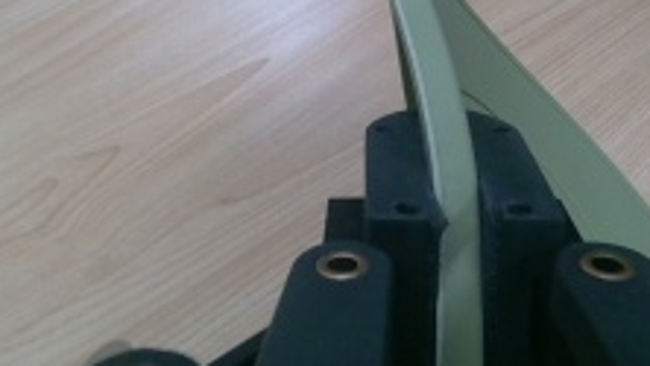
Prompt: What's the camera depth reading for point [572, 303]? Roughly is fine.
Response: Its depth is about 7 cm.

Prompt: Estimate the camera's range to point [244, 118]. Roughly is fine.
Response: 26 cm.

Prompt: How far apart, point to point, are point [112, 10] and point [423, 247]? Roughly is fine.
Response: I'd say 27 cm.

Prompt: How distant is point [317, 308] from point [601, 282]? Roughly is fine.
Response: Somewhere around 3 cm.

